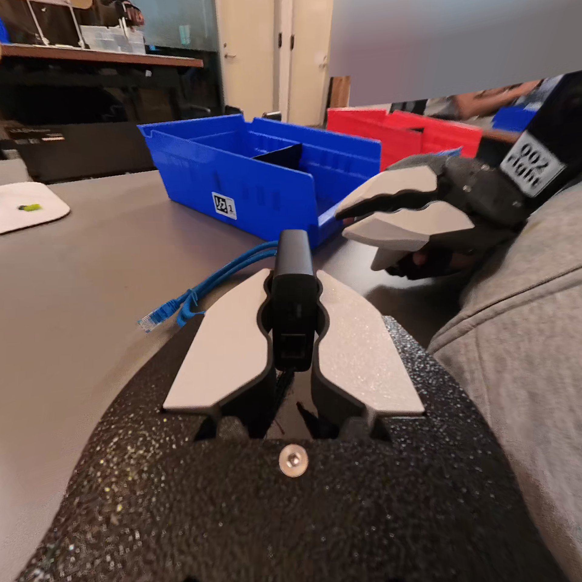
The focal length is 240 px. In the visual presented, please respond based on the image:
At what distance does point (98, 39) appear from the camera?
52.54 inches

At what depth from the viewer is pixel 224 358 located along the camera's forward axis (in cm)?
7.6

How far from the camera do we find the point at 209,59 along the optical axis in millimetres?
3279

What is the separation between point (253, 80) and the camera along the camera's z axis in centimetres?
375.9

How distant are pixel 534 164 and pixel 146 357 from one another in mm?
323

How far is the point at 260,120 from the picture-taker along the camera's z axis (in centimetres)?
44.8

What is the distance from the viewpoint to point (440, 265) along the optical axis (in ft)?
0.613

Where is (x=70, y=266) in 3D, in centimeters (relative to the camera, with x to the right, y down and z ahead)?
(-24.0, -2.6, 26.6)

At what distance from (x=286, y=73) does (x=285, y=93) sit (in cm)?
25.9

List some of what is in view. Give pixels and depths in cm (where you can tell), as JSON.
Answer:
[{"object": "blue bin", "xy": [239, 170], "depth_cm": 27.6}, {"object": "blue ethernet cords", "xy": [210, 281]}, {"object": "black switch", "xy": [294, 302], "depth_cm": 9.9}, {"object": "red bin", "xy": [406, 132], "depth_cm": 45.9}, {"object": "grey worktop", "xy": [94, 283], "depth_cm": 25.0}]

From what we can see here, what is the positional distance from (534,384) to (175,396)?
0.132m

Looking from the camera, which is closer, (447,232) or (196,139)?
(447,232)

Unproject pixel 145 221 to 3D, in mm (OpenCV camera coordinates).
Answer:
(-208, -99, 347)

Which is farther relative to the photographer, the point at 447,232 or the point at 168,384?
the point at 447,232

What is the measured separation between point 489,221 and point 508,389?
127mm

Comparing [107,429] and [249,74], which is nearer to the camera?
[107,429]

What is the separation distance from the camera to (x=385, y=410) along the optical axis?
0.206 feet

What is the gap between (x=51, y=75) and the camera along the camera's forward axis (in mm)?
1140
